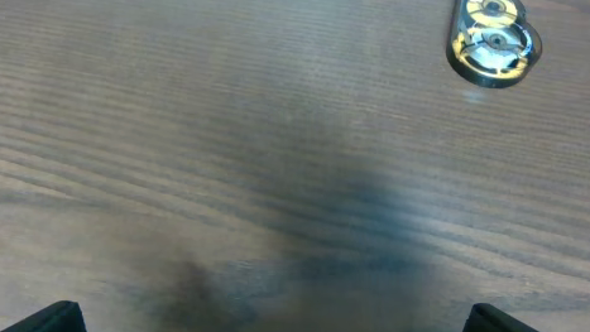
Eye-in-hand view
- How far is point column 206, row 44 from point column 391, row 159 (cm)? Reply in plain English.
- That's roughly 12.5 centimeters.
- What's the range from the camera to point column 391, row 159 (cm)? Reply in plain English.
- I'd estimate 20.8 centimeters.
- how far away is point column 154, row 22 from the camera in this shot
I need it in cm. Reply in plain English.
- Somewhere near 24.8 centimeters.
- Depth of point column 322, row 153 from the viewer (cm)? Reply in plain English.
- Maybe 20.8 centimeters.
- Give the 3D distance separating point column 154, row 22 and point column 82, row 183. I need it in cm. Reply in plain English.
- They're about 11.2 centimeters apart.
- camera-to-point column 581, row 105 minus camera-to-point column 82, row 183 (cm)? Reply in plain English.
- Just about 3.8 centimeters.
